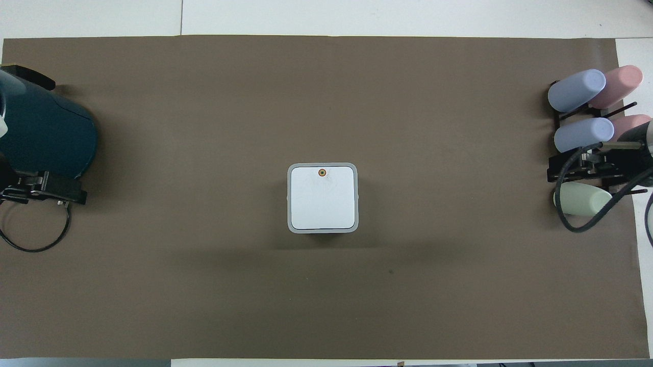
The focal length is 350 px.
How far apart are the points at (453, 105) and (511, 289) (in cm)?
46.6
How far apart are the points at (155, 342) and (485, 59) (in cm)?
105.8
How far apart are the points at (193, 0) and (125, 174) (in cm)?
48.3
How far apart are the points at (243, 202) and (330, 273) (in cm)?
27.3
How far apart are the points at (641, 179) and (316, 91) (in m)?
0.706
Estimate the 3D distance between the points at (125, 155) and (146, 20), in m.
0.362
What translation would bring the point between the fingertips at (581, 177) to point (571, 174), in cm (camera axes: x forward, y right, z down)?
-5.0, -5.1, -0.3
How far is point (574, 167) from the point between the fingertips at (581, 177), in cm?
11.0
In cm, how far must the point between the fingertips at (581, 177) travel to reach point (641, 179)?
28.4
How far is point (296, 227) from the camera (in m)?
0.724
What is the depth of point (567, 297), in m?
0.822
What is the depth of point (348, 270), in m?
0.837
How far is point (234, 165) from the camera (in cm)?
86.8
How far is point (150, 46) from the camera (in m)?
0.900
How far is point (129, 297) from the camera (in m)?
0.820
